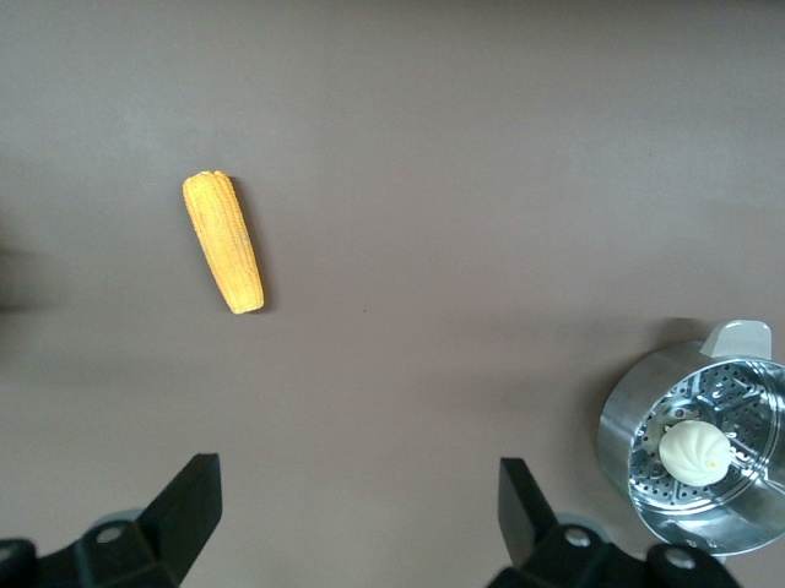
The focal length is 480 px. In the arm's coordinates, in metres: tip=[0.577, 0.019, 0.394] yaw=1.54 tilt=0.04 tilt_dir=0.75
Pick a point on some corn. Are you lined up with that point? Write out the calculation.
Corn: at (209, 192)
Where the gripper would land: (373, 298)
Error right in the picture ~ -0.167 m
Error up in the picture ~ 0.120 m
Picture right, in the arm's axes = (cos(yaw), sin(yaw)) = (cos(1.54), sin(1.54)) = (0.031, 1.000)
Picture up, in the arm's axes = (-sin(yaw), cos(yaw)) = (-1.000, 0.031)
Move = error right * picture right + error up * picture up = -0.167 * (0.031, 1.000) + 0.120 * (-1.000, 0.031) = (-0.125, -0.163) m
New position = tip + move = (0.577, 0.019) + (-0.125, -0.163) = (0.452, -0.144) m
Distance to move = sqrt((-0.125)**2 + (-0.163)**2) = 0.205 m
Lined up (within 0.02 m)? 0.205 >= 0.02, so no
